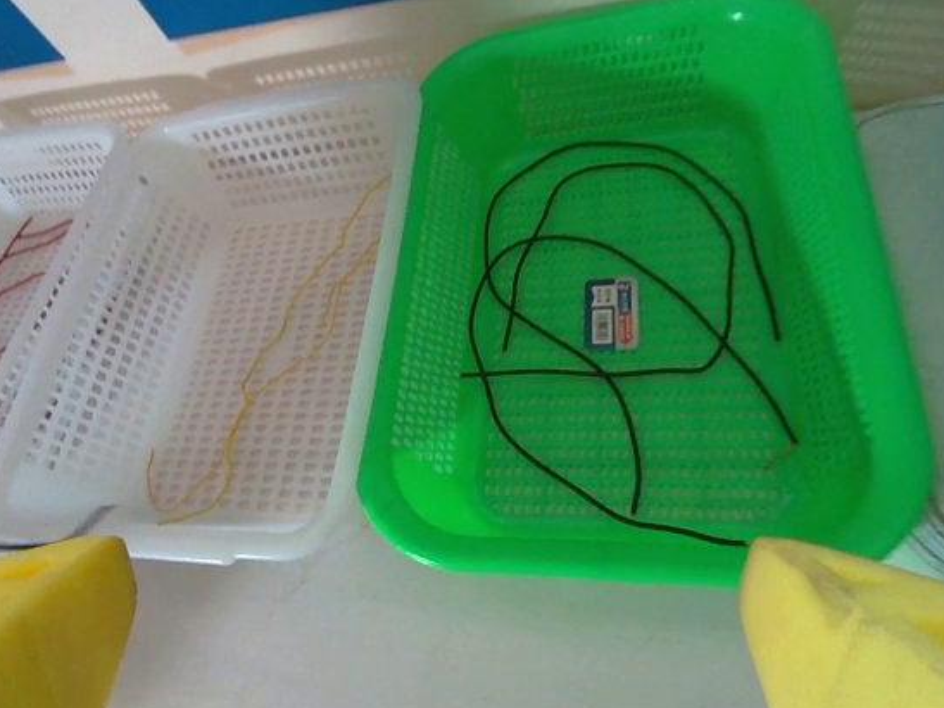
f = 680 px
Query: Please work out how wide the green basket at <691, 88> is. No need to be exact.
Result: 260 mm
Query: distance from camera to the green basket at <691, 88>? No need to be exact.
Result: 486 mm
